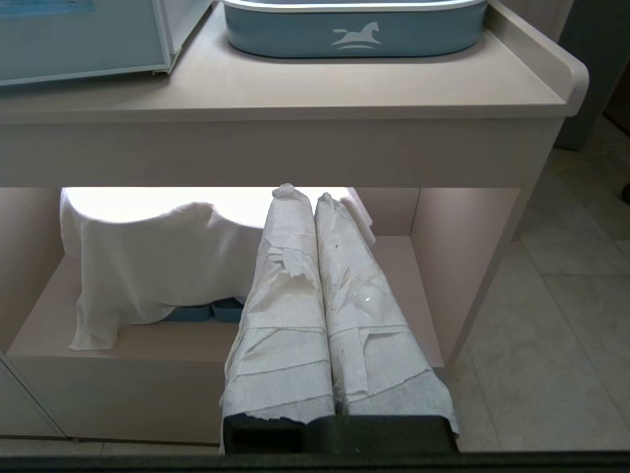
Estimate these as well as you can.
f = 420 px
Distance of point column 476, row 397 from the lens? [cm]
Somewhere near 116.2 cm.
Is point column 571, row 427 farther from the camera than point column 590, row 263, or is it the other way around?
Point column 590, row 263 sits farther back.
Less than 20 cm from the camera: is that where point column 414, row 71 is? (yes/no)
No.
Compute the depth of point column 90, row 190 in camera coordinates. [cm]
Approximately 71.1 cm.
what is distance between point column 127, row 171 and point column 476, row 397
[cm]
Roughly 106.1 cm.
In this picture, how far from the camera is point column 615, row 353? [cm]
Roughly 128.3 cm.
How far back from the lens is point column 127, row 171? [cm]
Somewhere near 48.7 cm.
What's the length of the vector from point column 414, row 71 to point column 615, row 353? [cm]
~119.5 cm
